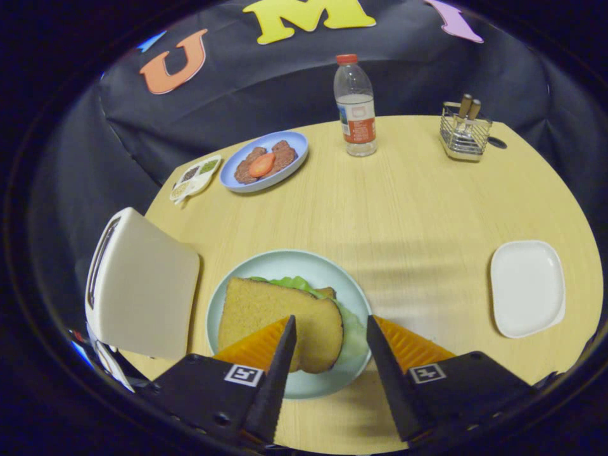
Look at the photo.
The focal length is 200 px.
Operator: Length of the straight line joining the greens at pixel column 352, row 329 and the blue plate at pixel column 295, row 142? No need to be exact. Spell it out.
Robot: Forty-three centimetres.
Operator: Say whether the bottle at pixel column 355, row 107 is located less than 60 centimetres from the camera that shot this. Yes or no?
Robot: Yes.
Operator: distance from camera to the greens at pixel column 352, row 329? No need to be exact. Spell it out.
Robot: Seventeen centimetres.
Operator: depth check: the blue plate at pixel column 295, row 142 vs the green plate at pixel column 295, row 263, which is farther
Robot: The blue plate.
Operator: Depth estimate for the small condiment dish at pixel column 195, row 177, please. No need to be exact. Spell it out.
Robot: Forty-nine centimetres.
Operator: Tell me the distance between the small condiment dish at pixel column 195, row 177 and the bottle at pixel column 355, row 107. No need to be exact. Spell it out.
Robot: Forty-four centimetres.
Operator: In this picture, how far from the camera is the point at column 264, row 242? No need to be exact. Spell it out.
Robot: Thirty-one centimetres.
